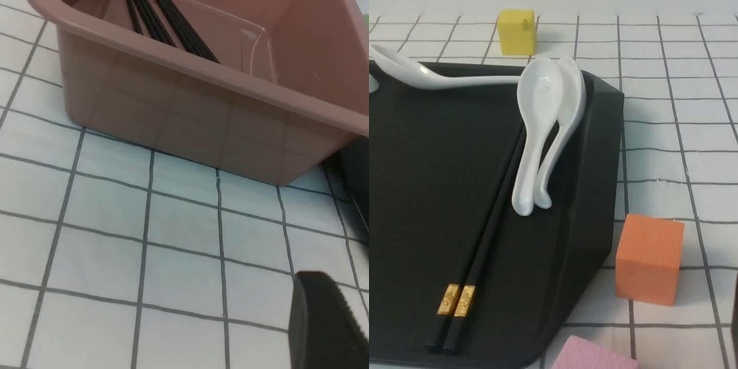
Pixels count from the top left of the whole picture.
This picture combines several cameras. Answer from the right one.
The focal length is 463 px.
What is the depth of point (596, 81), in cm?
43.4
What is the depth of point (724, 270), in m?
0.298
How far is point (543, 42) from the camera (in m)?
0.536
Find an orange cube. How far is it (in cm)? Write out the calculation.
Position in the image: (649, 259)
Edges: (642, 301), (654, 218)
Apparent span = sqrt((654 - 642)^2 + (301 - 218)^2) = 84 px
Actual span ≈ 5.0 cm
Depth = focal length * actual span / apparent span = 463 * 5.0 / 84 = 27.6 cm
